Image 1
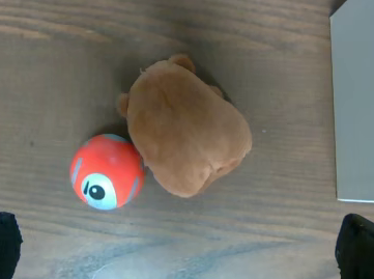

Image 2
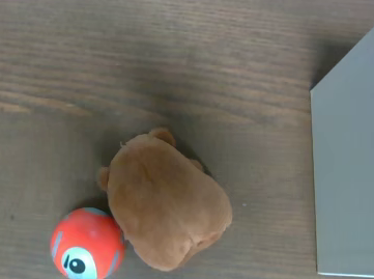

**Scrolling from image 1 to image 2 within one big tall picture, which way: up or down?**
Up.

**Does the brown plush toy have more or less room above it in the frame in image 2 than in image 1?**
More.

